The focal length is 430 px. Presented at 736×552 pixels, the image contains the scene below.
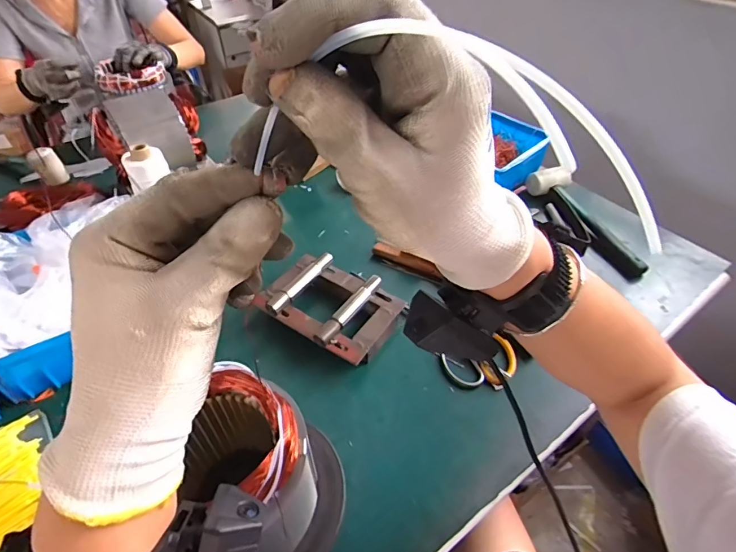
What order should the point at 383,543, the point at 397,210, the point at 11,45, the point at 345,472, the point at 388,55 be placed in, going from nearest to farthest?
1. the point at 388,55
2. the point at 397,210
3. the point at 383,543
4. the point at 345,472
5. the point at 11,45

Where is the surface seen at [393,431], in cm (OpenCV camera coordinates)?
(3.2, 19.6, 54.3)

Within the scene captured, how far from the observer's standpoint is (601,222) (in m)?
0.817

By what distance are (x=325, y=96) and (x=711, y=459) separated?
297mm

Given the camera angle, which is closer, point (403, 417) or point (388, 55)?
point (388, 55)

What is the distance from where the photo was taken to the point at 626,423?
309 mm

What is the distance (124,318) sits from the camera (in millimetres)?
167

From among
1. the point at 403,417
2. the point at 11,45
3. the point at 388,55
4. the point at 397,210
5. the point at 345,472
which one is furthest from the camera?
the point at 11,45

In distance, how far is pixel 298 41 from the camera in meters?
0.129

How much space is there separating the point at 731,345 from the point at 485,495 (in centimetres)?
92.9

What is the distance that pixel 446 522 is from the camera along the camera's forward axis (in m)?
0.470

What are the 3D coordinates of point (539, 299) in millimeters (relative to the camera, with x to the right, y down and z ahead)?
(94, 13, 234)

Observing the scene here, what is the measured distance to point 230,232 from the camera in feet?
0.588

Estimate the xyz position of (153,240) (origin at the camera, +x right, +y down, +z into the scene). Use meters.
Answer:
(-0.088, -0.015, 0.178)

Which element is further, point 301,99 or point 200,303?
point 200,303

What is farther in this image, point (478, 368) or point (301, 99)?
point (478, 368)

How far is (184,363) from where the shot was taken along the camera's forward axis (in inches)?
6.90

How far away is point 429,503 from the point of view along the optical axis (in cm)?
48.7

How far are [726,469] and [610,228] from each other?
0.639 metres

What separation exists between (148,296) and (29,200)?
2.941 feet

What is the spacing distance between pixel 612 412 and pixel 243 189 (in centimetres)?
29.9

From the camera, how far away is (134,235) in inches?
6.88

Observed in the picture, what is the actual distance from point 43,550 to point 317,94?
217 millimetres
